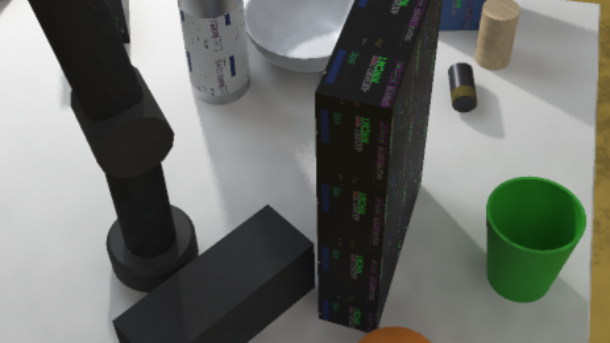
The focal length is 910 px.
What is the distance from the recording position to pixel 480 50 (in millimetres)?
1011

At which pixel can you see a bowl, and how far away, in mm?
(299, 19), 1070 mm

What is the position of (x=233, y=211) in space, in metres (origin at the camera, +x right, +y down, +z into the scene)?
(-0.071, 0.040, 0.903)

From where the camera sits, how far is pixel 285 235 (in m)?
0.80

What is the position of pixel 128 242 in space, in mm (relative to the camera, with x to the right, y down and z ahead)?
(-160, 64, 817)

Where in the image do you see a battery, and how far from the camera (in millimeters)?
(463, 87), 969 millimeters

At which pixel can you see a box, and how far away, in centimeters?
(376,128), 61.1 centimeters

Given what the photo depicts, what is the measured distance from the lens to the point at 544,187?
0.81m

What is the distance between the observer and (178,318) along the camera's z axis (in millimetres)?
748

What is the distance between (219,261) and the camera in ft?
2.57

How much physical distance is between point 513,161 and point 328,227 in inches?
11.74

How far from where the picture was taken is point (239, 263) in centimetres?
78.2

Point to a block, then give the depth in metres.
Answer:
(216, 304), 0.757 metres

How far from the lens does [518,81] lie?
1009mm

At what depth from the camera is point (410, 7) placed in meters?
0.65
